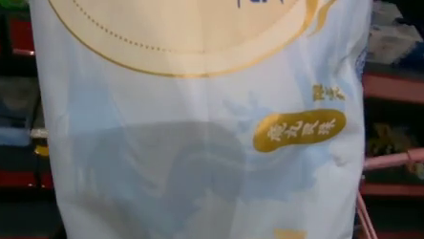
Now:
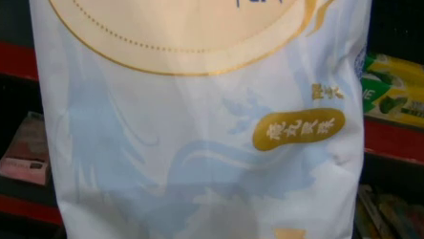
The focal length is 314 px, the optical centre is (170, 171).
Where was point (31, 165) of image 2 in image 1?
out of view
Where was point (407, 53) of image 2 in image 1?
out of view
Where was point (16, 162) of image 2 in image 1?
out of view
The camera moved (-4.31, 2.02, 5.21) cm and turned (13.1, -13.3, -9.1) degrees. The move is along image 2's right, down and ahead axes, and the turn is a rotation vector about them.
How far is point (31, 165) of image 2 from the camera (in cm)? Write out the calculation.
In image 1: out of view, so can't triangulate
Estimated depth: about 72.9 cm
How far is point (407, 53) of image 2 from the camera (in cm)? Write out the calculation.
In image 1: out of view, so can't triangulate
Estimated depth: about 49.0 cm
